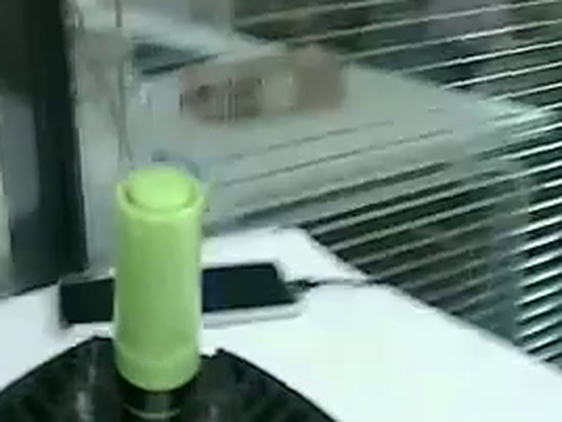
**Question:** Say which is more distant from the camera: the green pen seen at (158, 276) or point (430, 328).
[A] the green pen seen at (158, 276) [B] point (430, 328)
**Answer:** B

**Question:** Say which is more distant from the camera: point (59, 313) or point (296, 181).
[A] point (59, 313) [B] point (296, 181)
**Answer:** B

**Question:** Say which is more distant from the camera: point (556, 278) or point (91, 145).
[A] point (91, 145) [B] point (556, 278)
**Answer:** B

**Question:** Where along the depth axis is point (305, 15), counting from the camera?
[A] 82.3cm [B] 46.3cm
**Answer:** A

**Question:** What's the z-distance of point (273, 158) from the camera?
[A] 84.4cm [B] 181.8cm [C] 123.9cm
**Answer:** A

